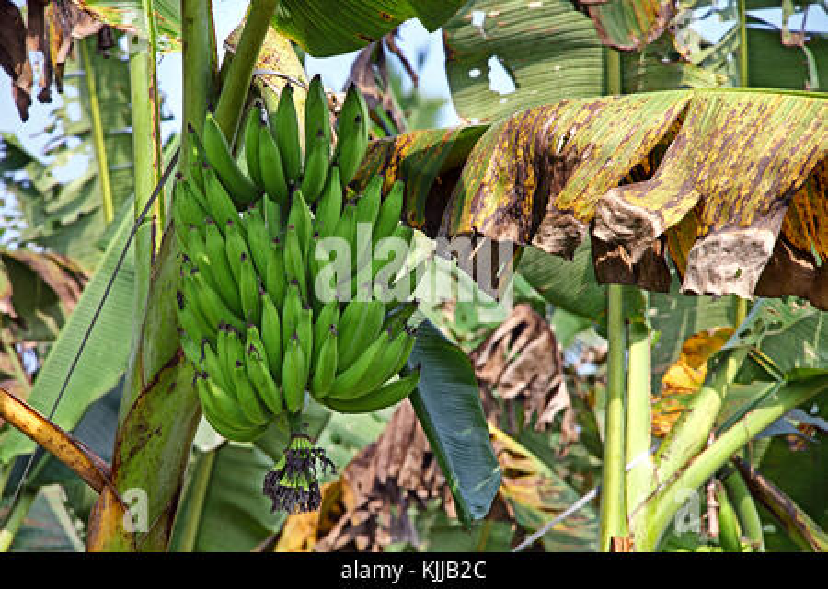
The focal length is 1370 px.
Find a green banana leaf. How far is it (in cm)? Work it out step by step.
Position in the image: (455, 422)
Edge pixels: (425, 321), (481, 518)
Apparent size = √((481 − 425)² + (518 − 321)²) = 205 px
True size ≈ 32.2 cm
Depth = focal length × true size ÷ apparent size = 1370 × 32.2 ÷ 205 = 215.2 cm
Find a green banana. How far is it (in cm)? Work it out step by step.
Position in the image: (317, 140)
Edge pixels: (315, 201), (317, 74)
Apparent size = √((317 − 315)² + (201 − 74)²) = 127 px
True size ≈ 17.4 cm
Depth = focal length × true size ÷ apparent size = 1370 × 17.4 ÷ 127 = 187.7 cm
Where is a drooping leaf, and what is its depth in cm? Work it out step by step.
Position in the image: (556, 168)
Edge pixels: (446, 229), (687, 94)
Apparent size = √((687 − 446)² + (229 − 94)²) = 276 px
True size ≈ 38.1 cm
Depth = focal length × true size ÷ apparent size = 1370 × 38.1 ÷ 276 = 189.1 cm
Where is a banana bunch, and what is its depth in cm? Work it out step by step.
Position in the image: (291, 278)
Edge pixels: (284, 91), (299, 507)
Apparent size = √((299 − 284)² + (507 − 91)²) = 416 px
True size ≈ 55.4 cm
Depth = focal length × true size ÷ apparent size = 1370 × 55.4 ÷ 416 = 182.4 cm
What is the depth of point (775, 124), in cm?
183.1
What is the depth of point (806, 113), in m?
1.826
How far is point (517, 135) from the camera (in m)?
1.942
